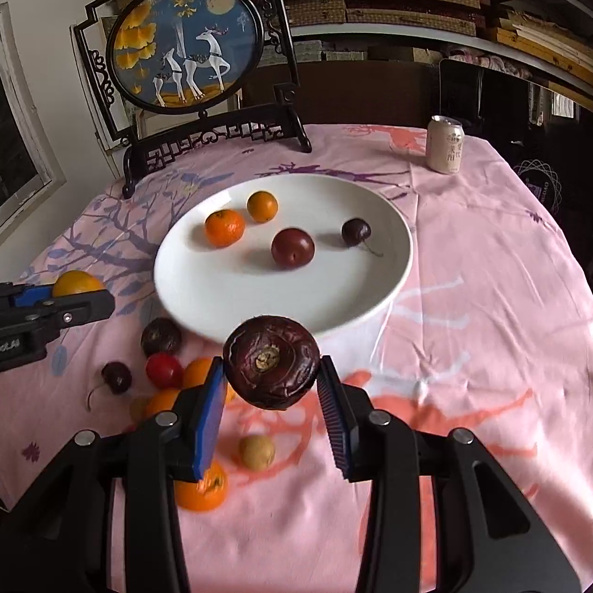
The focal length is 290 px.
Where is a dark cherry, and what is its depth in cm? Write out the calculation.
Location: (356, 232)
Endpoints: (342, 238), (369, 224)
Apparent span = sqrt((369 - 342)^2 + (238 - 224)^2) = 30 px
Actual span ≈ 3.0 cm
Distance = focal length * actual span / apparent span = 290 * 3.0 / 30 = 29.0 cm
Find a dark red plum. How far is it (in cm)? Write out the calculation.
Location: (293, 248)
Endpoints: (271, 255), (313, 241)
Apparent span = sqrt((313 - 271)^2 + (255 - 241)^2) = 44 px
Actual span ≈ 4.0 cm
Distance = focal length * actual span / apparent span = 290 * 4.0 / 44 = 26.4 cm
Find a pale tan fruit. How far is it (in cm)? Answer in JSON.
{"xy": [256, 451], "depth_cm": 15.7}
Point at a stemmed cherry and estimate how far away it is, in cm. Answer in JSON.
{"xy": [116, 376], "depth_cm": 20.7}
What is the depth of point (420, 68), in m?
0.727
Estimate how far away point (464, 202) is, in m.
0.308
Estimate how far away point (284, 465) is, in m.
0.164
